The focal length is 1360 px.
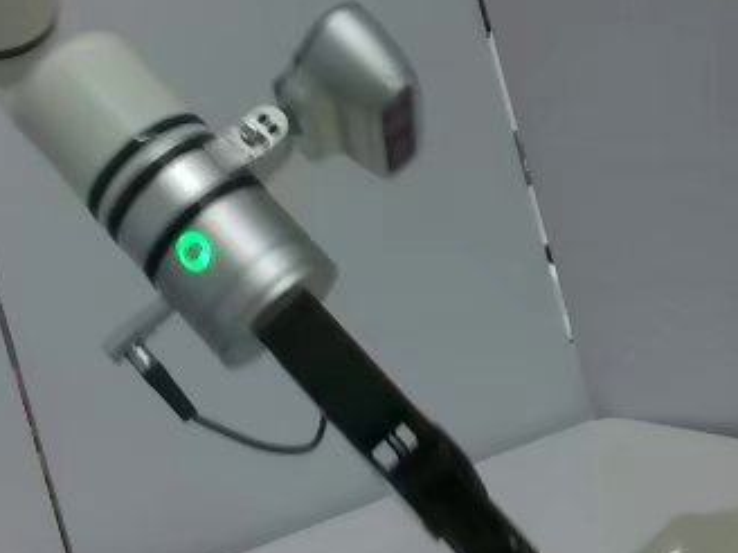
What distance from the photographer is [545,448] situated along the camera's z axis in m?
1.008

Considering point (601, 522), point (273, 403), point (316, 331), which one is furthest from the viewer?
point (273, 403)

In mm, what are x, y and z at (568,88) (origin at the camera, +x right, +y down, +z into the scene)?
(142, -135, 974)

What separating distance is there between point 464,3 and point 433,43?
0.042 meters

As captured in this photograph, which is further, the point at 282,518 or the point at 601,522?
the point at 282,518

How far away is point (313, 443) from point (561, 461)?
6.81 inches

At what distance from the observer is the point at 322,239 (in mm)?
980

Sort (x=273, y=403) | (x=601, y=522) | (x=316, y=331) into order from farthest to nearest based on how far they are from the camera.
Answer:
(x=273, y=403), (x=601, y=522), (x=316, y=331)

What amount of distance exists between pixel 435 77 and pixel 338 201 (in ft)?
0.402

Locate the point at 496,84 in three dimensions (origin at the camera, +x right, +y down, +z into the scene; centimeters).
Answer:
(9.7, -14.7, 103.4)

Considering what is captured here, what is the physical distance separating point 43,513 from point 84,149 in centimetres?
45.6

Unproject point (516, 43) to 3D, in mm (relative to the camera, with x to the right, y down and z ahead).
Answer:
(110, -174, 1011)

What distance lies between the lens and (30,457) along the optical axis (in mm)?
910

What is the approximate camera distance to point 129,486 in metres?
0.935

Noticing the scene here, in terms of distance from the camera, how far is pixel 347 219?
0.987 m

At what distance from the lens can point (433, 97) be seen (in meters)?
1.014

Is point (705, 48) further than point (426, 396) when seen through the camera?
No

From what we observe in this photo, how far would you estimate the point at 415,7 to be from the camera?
1008mm

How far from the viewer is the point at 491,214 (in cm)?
103.2

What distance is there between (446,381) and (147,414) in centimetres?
22.4

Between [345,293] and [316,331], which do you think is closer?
[316,331]

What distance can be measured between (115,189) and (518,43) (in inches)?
21.80

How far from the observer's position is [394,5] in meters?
1.001
